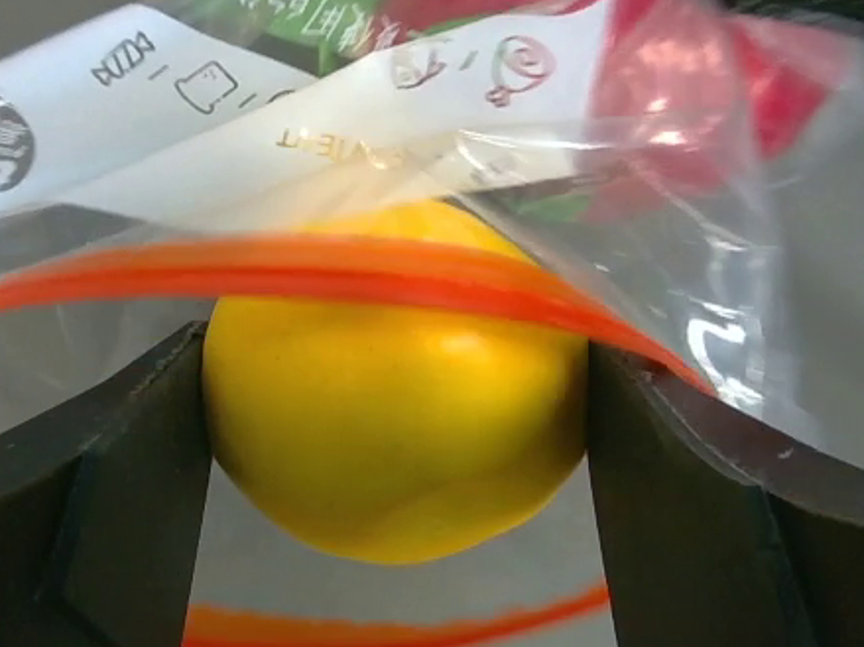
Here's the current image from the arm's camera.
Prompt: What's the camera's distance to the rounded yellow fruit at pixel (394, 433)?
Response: roughly 11.0 centimetres

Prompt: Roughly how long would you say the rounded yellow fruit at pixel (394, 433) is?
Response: roughly 6.2 centimetres

